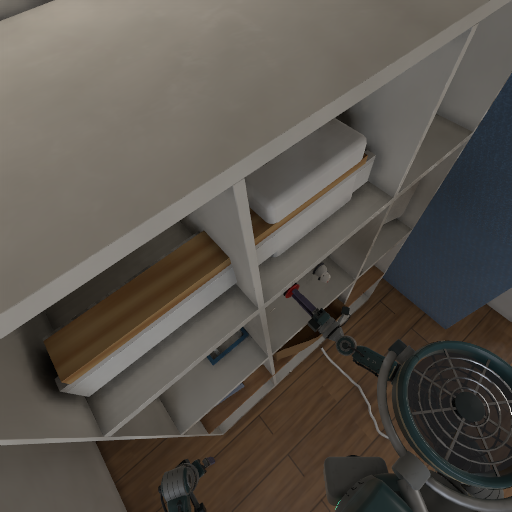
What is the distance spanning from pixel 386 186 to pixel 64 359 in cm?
90.3

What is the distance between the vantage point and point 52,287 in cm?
30.1

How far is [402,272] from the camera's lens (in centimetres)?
215.4

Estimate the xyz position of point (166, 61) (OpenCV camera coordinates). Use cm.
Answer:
(-14.2, -30.9, 48.4)

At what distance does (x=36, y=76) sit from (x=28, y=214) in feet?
0.995

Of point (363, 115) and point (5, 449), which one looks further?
point (5, 449)

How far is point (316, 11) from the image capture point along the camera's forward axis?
1.729ft

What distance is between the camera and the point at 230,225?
0.498 metres

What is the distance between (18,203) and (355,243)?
1.080 metres

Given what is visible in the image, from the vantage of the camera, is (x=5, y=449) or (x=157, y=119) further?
(x=5, y=449)

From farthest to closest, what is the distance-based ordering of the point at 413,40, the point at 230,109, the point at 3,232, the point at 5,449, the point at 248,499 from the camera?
the point at 248,499 > the point at 5,449 > the point at 413,40 > the point at 230,109 > the point at 3,232

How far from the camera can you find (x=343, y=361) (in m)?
2.108

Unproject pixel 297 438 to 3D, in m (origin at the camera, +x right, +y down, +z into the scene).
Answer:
(0.259, 1.140, 1.903)

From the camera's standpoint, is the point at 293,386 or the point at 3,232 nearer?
the point at 3,232

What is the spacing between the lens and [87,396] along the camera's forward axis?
653mm

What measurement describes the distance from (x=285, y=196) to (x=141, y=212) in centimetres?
38.5

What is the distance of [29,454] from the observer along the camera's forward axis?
143.2 centimetres

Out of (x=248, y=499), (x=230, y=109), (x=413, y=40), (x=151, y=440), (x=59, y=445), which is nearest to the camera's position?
(x=230, y=109)

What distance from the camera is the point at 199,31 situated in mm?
525

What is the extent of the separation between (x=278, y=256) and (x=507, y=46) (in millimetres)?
830

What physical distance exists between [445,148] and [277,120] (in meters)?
0.847

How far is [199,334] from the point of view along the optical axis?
2.426 ft

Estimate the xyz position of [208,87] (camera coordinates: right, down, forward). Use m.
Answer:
(-0.068, -0.243, 0.439)
